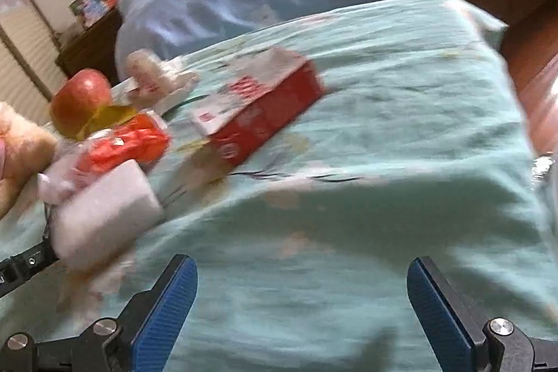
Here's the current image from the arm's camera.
The red box — real length? Roughly 0.077 m
So how far away from us is the orange wrapper in this picture? Roughly 0.225 m
